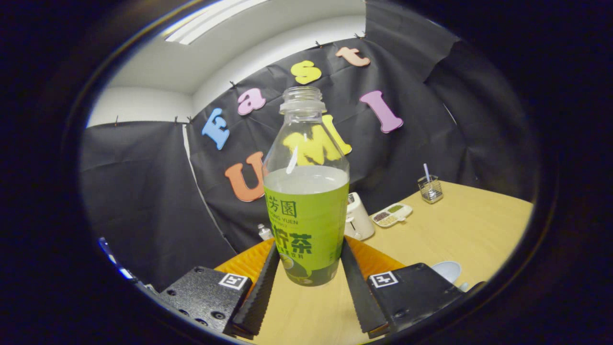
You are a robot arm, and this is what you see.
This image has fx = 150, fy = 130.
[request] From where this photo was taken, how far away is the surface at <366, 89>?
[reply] The camera's distance to the surface at <366, 89> comes out to 73.5 centimetres.
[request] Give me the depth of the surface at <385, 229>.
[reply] Measured from the camera, the surface at <385, 229> is 52.7 centimetres away.
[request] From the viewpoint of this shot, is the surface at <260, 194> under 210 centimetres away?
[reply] yes
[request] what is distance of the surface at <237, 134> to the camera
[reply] The camera's distance to the surface at <237, 134> comes out to 90.8 centimetres.
